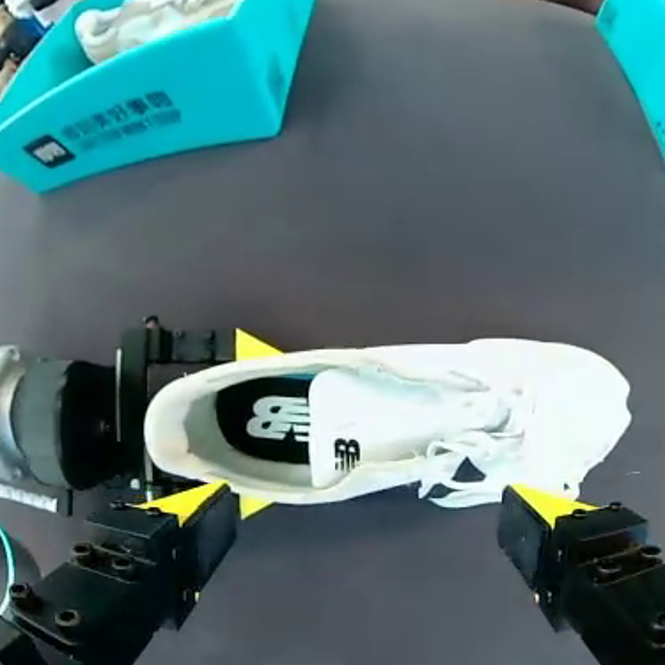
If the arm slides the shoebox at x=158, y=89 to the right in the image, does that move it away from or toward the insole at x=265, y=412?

toward

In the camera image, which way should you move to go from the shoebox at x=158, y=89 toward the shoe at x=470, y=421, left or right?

right

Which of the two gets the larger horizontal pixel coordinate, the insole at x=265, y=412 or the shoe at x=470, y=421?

the shoe

